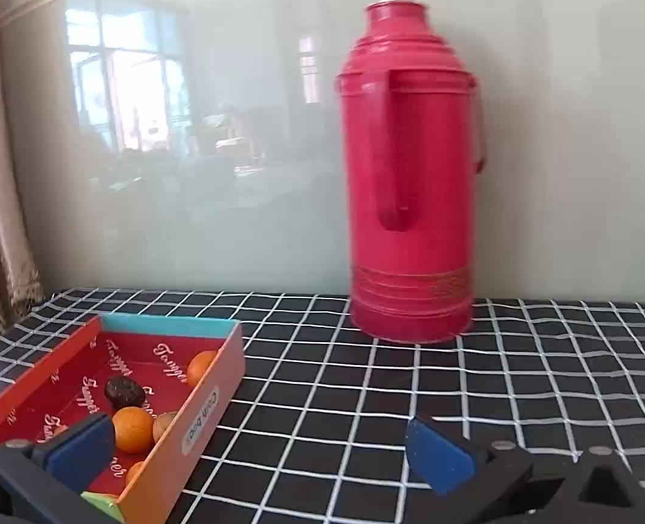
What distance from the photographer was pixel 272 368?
436 mm

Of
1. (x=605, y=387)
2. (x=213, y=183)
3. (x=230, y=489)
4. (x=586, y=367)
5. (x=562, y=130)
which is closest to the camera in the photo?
(x=230, y=489)

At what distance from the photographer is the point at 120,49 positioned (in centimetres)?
57.9

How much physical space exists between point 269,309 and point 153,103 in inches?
13.54

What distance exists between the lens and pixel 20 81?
24.52 inches

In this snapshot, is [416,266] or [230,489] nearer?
[230,489]

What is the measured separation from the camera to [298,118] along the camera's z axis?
56.8cm

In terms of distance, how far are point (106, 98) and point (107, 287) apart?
309mm

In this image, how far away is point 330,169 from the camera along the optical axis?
1.903 feet

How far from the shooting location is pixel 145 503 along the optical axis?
223 mm

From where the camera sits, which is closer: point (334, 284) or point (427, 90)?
point (427, 90)

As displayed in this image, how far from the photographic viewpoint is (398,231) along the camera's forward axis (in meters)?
0.439

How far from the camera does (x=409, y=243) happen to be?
0.440 m

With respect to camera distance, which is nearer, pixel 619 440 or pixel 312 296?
pixel 619 440

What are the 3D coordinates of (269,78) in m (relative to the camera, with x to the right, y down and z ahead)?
(-0.064, -0.244, 0.558)

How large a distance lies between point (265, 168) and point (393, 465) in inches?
16.68

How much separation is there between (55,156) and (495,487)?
787mm

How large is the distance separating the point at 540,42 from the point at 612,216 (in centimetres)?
24.1

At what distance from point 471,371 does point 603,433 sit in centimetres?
14.5

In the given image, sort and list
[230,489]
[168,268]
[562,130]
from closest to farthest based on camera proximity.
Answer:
[230,489] → [562,130] → [168,268]

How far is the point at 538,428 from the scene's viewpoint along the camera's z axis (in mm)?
321

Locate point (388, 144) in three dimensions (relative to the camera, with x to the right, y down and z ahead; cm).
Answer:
(5.9, -10.3, 38.3)

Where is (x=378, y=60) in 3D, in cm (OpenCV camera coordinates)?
(5.7, -19.0, 39.4)
